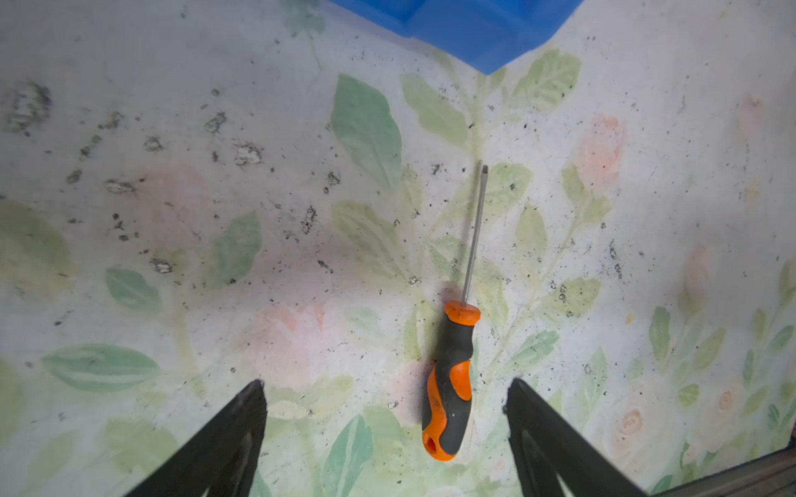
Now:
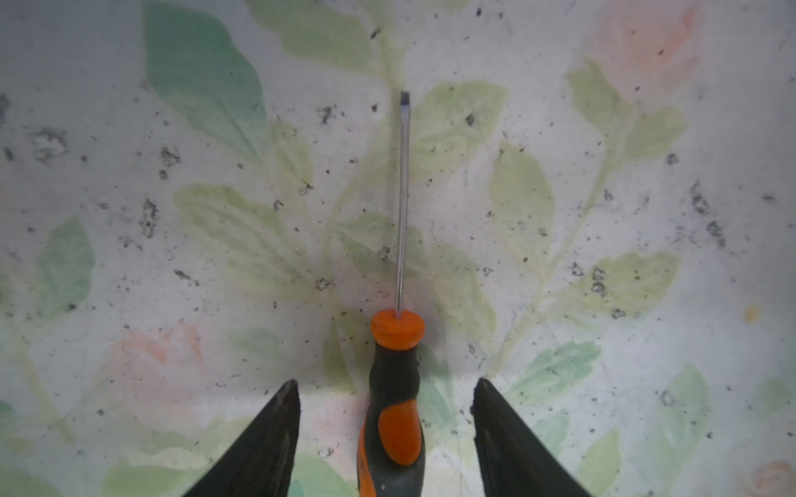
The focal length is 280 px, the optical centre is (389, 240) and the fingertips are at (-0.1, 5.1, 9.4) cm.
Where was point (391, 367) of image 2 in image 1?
[461, 337]
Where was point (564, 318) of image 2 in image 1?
[543, 315]
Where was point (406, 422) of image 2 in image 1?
[466, 374]
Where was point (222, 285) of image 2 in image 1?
[348, 275]
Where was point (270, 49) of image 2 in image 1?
[411, 121]
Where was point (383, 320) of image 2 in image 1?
[453, 307]
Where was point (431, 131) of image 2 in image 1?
[491, 189]
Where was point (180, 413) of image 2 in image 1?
[295, 372]
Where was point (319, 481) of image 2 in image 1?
[384, 427]
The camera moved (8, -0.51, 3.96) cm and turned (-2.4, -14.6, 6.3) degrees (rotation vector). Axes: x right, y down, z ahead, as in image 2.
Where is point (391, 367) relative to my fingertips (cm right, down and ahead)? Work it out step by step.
Same point in image 1: (461, 337)
Lens distortion: small
Corrected for the turn = (461, 337) rotated by (2.4, 14.6, -6.3) degrees = (554, 321)
Parallax in x = 554 − 391 = 163 px
Pixels from centre = 554 − 389 = 165 px
Depth = (focal length × move right − pixels from centre × move ahead) ÷ parallax = (280 × 8 − 165 × 3.96) ÷ 163 = (2240 − 653.4) ÷ 163 = 1586.6 ÷ 163 = 9.7 cm
Right of the camera ≈ 0.1 cm
Down from the camera ≈ 4.2 cm
Offset = (right, down, depth) − fingertips = (0.1, 4.2, 9.7) − (-0.1, 5.1, 9.4) = (0.2, -0.9, 0.3) cm
Would closing now pinch that exact spot? maybe
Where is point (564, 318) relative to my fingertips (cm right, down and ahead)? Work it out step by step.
Same point in image 1: (543, 315)
Lens distortion: small
Corrected for the turn = (543, 315) rotated by (2.4, 14.6, -6.3) degrees = (660, 292)
Parallax in x = 660 − 564 = 96 px
Pixels from centre = 660 − 389 = 271 px
Depth = (focal length × move right − pixels from centre × move ahead) ÷ parallax = (280 × 8 − 271 × 3.96) ÷ 96 = (2240 − 1073.16) ÷ 96 = 1166.84 ÷ 96 = 12.2 cm
Right of the camera ≈ 7.7 cm
Down from the camera ≈ 3.2 cm
Offset = (right, down, depth) − fingertips = (7.7, 3.2, 12.2) − (-0.1, 5.1, 9.4) = (7.8, -1.9, 2.8) cm
Would closing now pinch that exact spot? no
